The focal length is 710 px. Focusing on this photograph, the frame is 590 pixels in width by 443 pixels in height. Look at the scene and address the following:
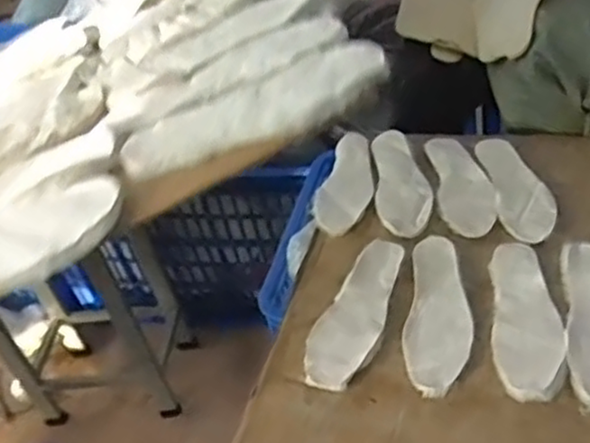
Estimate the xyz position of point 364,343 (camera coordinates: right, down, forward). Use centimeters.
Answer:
(9.3, 16.2, 94.8)

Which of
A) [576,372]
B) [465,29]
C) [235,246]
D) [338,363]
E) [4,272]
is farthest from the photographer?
[235,246]

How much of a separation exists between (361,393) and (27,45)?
64.3cm

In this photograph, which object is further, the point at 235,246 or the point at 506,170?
the point at 235,246

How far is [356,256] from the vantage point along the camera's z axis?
43.35 inches

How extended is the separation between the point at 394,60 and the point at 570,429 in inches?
33.77

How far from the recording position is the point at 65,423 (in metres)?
1.726

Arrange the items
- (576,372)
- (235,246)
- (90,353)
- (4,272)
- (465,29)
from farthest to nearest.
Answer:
1. (90,353)
2. (235,246)
3. (465,29)
4. (576,372)
5. (4,272)

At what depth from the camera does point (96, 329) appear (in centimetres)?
183.3

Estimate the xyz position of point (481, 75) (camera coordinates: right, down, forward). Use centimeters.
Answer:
(37.0, -29.1, 137.5)

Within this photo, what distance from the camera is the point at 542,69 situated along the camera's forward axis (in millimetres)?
1220

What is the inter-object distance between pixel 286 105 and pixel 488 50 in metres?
0.781

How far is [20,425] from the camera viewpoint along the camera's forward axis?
5.643 ft

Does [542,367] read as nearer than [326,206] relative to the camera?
Yes

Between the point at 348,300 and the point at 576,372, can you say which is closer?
the point at 576,372

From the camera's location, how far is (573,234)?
3.362ft

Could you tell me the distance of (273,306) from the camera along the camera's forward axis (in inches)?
42.35

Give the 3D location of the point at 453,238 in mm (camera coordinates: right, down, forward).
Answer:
(244, 27, 1079)

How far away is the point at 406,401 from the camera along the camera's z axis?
2.911ft

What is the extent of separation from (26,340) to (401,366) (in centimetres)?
115.2

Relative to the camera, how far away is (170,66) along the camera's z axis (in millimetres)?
796

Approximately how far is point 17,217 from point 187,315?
3.685 ft

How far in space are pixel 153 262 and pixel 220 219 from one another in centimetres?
22.8
